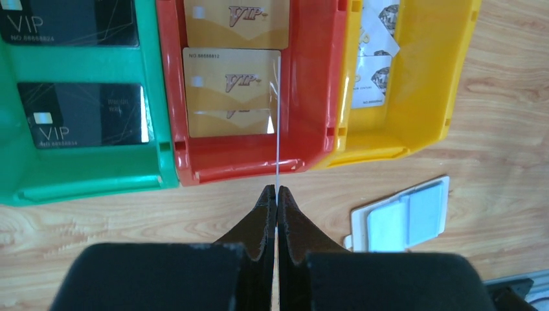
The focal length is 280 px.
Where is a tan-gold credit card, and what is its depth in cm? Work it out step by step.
Position in the image: (237, 24)
Edge pixels: (186, 24), (289, 24)
Size in the image = 289 - 186 = 103 px
True size ≈ 8.7 cm
Depth = focal length × true size / size in the image = 280 × 8.7 / 103 = 23.7 cm
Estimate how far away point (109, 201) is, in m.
0.26
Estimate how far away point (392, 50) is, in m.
0.29
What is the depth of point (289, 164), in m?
0.26
